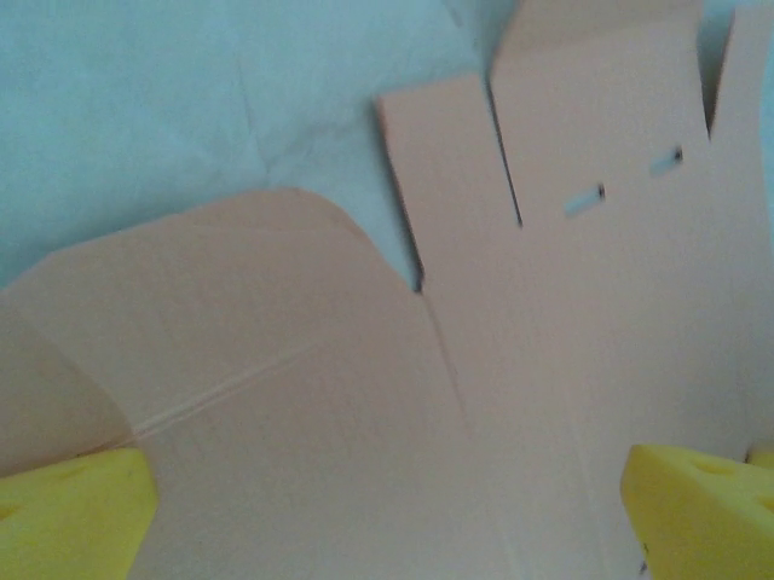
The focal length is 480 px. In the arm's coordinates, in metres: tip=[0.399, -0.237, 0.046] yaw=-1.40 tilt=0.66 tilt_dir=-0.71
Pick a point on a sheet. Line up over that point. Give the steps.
Sheet: at (363, 399)
Spot straight below the gripper: (332, 435)
Offset right in the image ≈ 0.008 m
Offset up in the image ≈ 0.008 m
Image right, in the arm's axes = (cos(yaw), sin(yaw)) = (cos(-1.40), sin(-1.40)) = (0.170, -0.985)
Image up, in the arm's axes = (-sin(yaw), cos(yaw)) = (0.985, 0.170)
Move = offset right · image right + offset up · image up = 0.008 · (0.170, -0.985) + 0.008 · (0.985, 0.170) = (0.009, -0.007) m
Target = tip + move = (0.399, -0.237) + (0.009, -0.007) = (0.408, -0.244) m
Length of the move = √(0.009² + (-0.007)²) = 0.011 m
Lined up before the move (within 0.02 m)? 0.011 < 0.02, so yes
